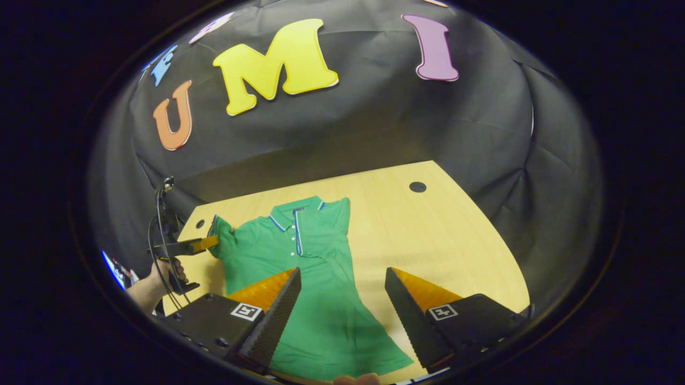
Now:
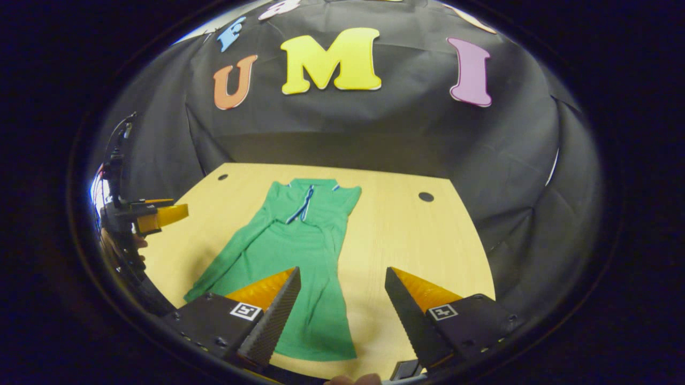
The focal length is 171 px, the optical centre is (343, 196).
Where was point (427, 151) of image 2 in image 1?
[404, 139]
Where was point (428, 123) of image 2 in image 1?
[399, 110]
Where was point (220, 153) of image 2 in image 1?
[188, 197]
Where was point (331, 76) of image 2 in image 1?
[278, 82]
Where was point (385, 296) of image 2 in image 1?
hidden
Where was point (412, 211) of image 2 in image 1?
[409, 207]
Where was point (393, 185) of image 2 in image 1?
[380, 184]
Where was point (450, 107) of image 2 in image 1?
[419, 87]
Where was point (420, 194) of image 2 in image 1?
[411, 186]
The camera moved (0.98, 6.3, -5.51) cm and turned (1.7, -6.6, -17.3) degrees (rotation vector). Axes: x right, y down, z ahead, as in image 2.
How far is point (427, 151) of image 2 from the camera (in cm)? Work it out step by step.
In image 1: (404, 139)
Lens distortion: too large to triangulate
Depth ~ 53.8 cm
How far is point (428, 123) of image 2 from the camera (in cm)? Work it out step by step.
In image 1: (399, 110)
Lens distortion: too large to triangulate
Depth ~ 45.2 cm
